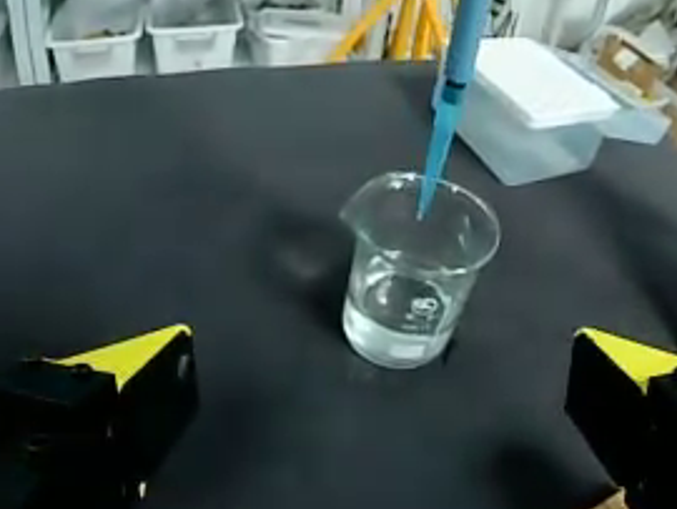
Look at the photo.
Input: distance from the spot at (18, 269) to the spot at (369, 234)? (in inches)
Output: Around 8 inches.
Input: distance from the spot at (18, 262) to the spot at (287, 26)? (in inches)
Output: Around 62 inches.
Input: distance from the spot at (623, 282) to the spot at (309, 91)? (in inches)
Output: Around 12 inches.
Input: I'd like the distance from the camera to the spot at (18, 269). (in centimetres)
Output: The depth is 28 centimetres.
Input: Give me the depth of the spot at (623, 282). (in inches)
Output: Estimated at 13 inches.
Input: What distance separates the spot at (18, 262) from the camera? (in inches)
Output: The camera is 11 inches from the spot at (18, 262).
